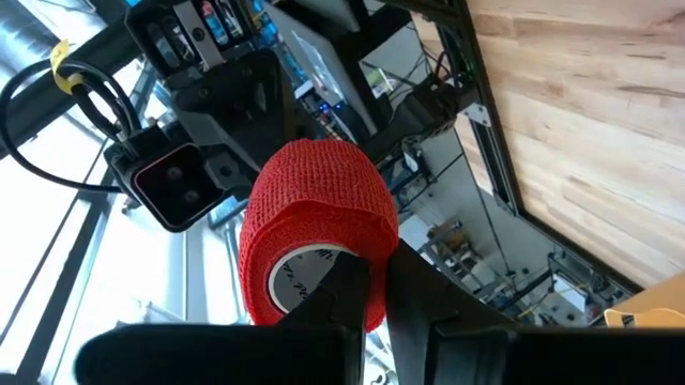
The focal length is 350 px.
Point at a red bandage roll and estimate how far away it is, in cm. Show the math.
Pixel: (322, 214)
Endpoints: (242, 229), (397, 238)
Apparent size = sqrt((397 - 242)^2 + (238 - 229)^2) = 155 px
Actual size ≈ 4.7 cm
Depth = focal length * actual size / apparent size = 350 * 4.7 / 155 = 10.6 cm
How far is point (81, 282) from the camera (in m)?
1.53
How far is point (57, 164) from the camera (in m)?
2.86
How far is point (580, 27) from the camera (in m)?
0.38
